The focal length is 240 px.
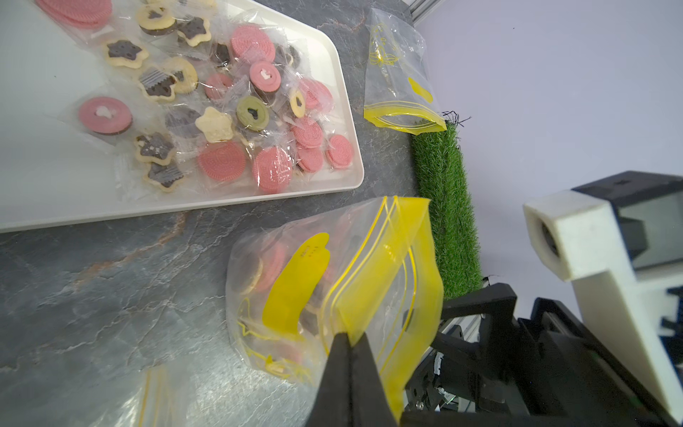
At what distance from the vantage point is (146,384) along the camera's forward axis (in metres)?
0.187

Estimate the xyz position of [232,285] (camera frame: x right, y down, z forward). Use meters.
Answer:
(-0.107, 0.067, 0.229)

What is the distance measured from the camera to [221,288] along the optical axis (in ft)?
0.762

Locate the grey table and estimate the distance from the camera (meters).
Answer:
[111, 288], 0.184 meters

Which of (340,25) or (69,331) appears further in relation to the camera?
(340,25)

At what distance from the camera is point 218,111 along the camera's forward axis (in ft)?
0.719

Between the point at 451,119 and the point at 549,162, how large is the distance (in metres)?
0.260

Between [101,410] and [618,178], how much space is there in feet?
1.045

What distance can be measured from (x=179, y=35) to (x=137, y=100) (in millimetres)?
71

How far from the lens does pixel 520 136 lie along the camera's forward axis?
561 mm

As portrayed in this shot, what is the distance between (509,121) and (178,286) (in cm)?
70.0

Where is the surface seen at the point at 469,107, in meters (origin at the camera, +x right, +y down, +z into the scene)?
(0.325, -0.252, 0.625)

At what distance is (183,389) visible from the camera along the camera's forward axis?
0.659ft

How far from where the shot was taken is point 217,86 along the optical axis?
0.224 metres

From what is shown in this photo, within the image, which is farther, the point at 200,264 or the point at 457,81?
the point at 457,81

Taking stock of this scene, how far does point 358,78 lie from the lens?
43.4cm

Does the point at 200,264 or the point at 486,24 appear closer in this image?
the point at 200,264

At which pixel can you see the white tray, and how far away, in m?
(355, 174), 0.362 m

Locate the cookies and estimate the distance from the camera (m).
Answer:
(221,162), 0.232 m

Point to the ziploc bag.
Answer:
(332,288)

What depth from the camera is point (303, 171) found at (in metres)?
0.304
